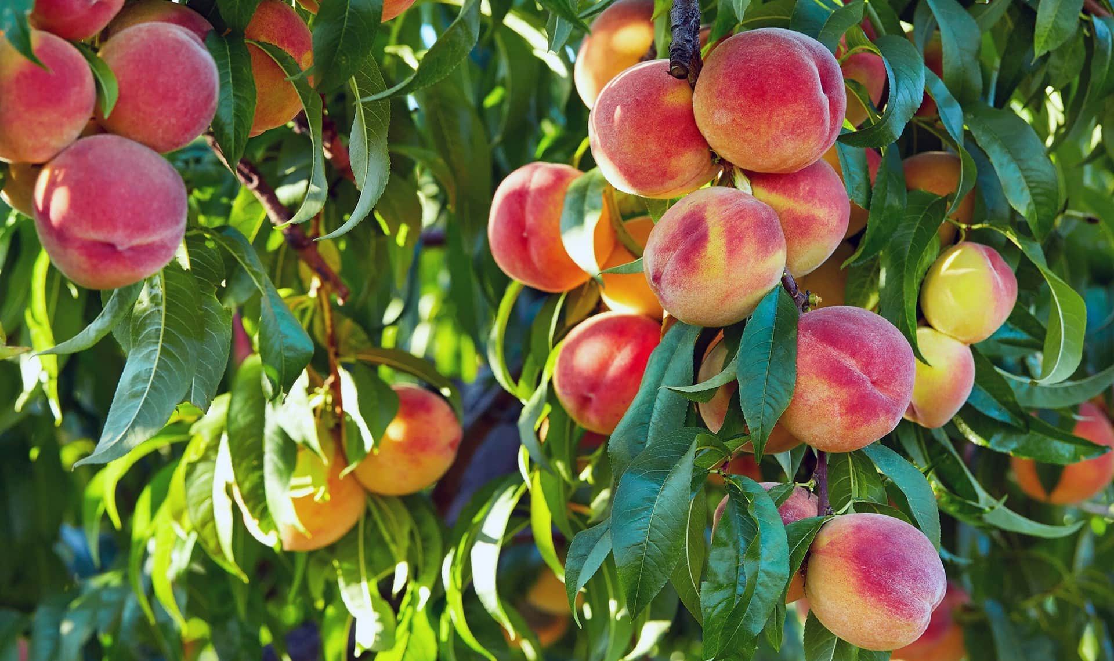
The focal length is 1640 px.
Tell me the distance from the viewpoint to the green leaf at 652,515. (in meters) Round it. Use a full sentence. The green leaf at 652,515 is at a depth of 0.75 m.
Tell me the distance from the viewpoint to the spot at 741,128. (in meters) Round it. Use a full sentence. The spot at 741,128 is at a depth of 0.80 m.
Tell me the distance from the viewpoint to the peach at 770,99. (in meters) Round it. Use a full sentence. The peach at 770,99 is at a depth of 0.80 m.
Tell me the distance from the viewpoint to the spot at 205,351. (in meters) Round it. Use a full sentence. The spot at 205,351 is at a depth of 0.81 m.
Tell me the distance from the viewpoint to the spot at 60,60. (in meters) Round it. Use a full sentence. The spot at 60,60 is at a depth of 0.68 m.
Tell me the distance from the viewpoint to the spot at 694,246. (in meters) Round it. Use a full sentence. The spot at 694,246 is at a depth of 0.79 m.
